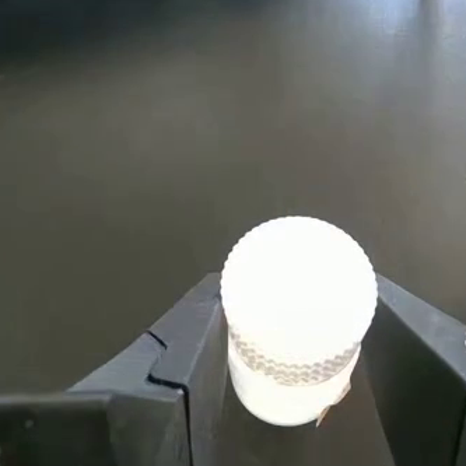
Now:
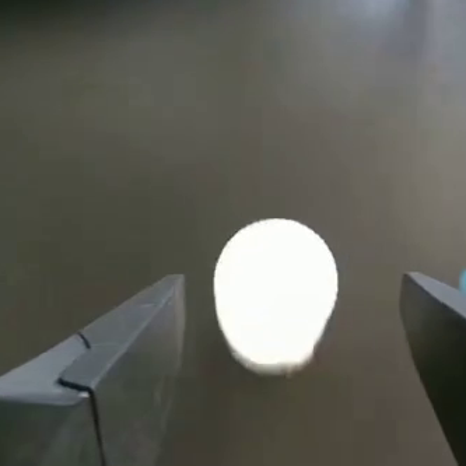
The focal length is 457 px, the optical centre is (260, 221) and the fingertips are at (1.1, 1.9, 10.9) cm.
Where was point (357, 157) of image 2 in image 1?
[376, 162]
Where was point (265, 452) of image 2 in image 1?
out of view
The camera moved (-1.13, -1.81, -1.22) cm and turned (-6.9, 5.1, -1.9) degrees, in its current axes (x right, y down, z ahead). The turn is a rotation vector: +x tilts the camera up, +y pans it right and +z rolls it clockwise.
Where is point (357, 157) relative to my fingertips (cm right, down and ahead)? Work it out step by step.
In image 1: (376, 162)
Lens distortion: small
Without the rotation = (376, 162) rotated by (6.9, -5.1, 1.9) degrees = (338, 110)
Parallax in y = 110 - 157 = -47 px
Pixels from centre = 110 - 221 = -111 px
Depth = (focal length × move down - pixels from centre × move ahead) / parallax = (457 × (-1.81) - (-111) × (-1.22)) / (-47) = (-827.17 - 135.42) / (-47) = -962.59 / (-47) = 20.5 cm
Right of the camera = (x - centre x) × depth / focal length = (357 - 260) × 20.5 / 457 = 4.4 cm
Down from the camera = (y - centre y) × depth / focal length = (157 - 221) × 20.5 / 457 = -2.9 cm
From the fingertips = (right, down, depth) - fingertips = (4.4, -2.9, 20.5) - (1.1, 1.9, 10.9) = (3.3, -4.8, 9.6) cm
Between the fingers? no
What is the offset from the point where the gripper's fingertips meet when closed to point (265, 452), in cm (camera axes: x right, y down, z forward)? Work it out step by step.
In image 1: out of view, so can't triangulate
Depth ≈ 15.2 cm
Right of the camera = (x - centre x) × depth / focal length = (265 - 260) × 15.2 / 457 = 0.2 cm
Down from the camera = (y - centre y) × depth / focal length = (452 - 221) × 15.2 / 457 = 7.7 cm
From the fingertips = (right, down, depth) - fingertips = (0.2, 7.7, 15.2) - (1.1, 1.9, 10.9) = (-0.9, 5.8, 4.3) cm
Between the fingers? no
